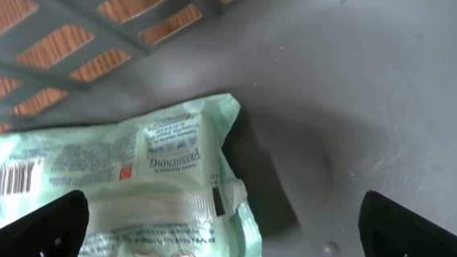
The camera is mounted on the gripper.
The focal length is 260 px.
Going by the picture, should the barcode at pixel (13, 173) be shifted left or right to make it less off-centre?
right
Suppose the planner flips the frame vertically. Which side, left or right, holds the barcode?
left
